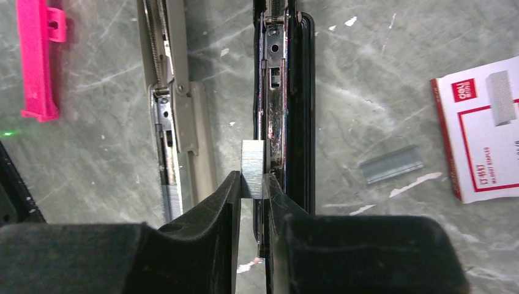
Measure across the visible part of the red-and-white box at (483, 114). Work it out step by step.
Real size ≈ 6.6 cm
Edges: (474, 68), (501, 197)
Size in pixels = √((501 - 474)² + (197 - 68)²) = 132 px
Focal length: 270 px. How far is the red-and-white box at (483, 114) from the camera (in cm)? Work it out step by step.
Depth = focal length × real size / size in pixels = 270 × 6.6 / 132 = 13.5 cm
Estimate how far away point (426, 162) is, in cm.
15.2
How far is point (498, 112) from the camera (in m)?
0.130
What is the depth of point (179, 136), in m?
0.169
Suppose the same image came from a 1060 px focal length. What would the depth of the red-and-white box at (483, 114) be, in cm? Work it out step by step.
Depth = focal length × real size / size in pixels = 1060 × 6.6 / 132 = 53.0 cm
